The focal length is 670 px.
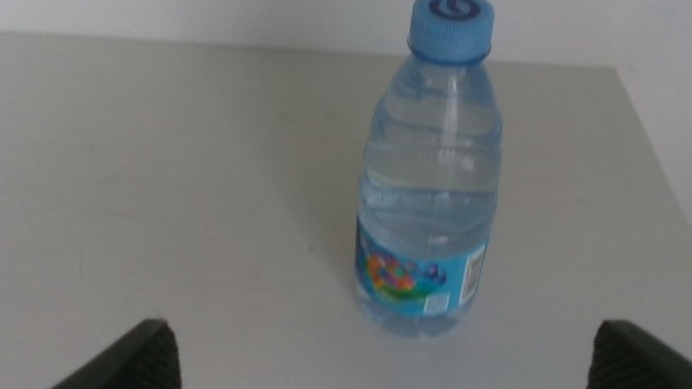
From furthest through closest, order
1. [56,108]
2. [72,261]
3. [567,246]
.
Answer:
[56,108]
[567,246]
[72,261]

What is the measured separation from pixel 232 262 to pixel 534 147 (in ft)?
0.742

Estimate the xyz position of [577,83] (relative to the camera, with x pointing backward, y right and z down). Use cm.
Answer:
(-53.5, 18.4, -8.8)

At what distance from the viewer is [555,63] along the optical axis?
0.544 m

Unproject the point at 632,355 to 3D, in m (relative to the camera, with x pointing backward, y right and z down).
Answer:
(-0.101, 0.043, 0.024)

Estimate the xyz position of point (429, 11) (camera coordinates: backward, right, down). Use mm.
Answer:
(-256, 32, -69)

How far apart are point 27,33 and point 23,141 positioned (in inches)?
5.96

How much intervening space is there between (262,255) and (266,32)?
9.12 inches

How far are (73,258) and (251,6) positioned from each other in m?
0.251

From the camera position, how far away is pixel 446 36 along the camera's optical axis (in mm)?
249

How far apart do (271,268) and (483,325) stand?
0.118m

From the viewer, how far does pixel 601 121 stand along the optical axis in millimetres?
497

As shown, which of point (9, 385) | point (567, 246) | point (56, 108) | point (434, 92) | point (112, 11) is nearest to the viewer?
point (434, 92)

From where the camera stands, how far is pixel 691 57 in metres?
0.528

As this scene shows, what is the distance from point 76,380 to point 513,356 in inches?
10.98

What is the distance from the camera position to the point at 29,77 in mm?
510

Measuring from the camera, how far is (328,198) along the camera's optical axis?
423 mm

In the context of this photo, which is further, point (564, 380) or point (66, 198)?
point (66, 198)

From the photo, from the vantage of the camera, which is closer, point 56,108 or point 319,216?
point 319,216

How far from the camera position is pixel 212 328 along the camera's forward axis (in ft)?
1.129

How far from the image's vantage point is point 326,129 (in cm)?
47.7

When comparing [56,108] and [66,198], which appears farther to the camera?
[56,108]

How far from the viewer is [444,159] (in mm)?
277
